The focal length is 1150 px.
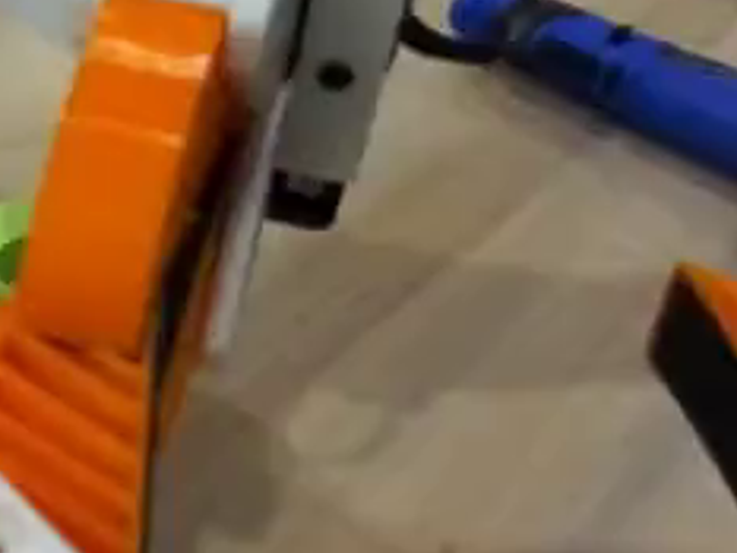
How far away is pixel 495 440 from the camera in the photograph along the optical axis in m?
0.42

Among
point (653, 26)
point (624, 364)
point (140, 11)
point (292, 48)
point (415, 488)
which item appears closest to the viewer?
point (140, 11)

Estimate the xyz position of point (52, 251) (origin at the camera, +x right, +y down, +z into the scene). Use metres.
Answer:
(-0.037, -0.003, 0.132)

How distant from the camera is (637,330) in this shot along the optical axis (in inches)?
19.28

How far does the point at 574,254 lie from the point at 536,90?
0.479 feet

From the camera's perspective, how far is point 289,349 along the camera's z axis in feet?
1.42

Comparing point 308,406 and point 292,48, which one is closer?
point 292,48

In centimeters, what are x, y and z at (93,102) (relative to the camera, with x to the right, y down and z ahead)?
(-3.5, -2.2, 14.4)

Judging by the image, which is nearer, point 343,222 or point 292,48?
point 292,48

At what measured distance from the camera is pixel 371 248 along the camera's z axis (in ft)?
1.62

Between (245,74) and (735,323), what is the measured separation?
0.08m

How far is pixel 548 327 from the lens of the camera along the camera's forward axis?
0.48m

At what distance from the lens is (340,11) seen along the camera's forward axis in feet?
0.74

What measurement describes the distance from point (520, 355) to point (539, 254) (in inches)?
2.81

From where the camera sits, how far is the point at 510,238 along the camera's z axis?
52.2 centimetres

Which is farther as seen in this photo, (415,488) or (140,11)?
(415,488)

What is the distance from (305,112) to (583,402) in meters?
0.24

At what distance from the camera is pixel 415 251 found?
500mm

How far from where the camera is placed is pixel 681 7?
0.76 metres

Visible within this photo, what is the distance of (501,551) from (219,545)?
9.0cm

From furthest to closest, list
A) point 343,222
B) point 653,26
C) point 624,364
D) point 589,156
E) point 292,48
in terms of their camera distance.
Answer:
1. point 653,26
2. point 589,156
3. point 343,222
4. point 624,364
5. point 292,48

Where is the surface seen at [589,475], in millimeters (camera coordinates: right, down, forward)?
(73, 68, 418)

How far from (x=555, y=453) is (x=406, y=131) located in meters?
0.21
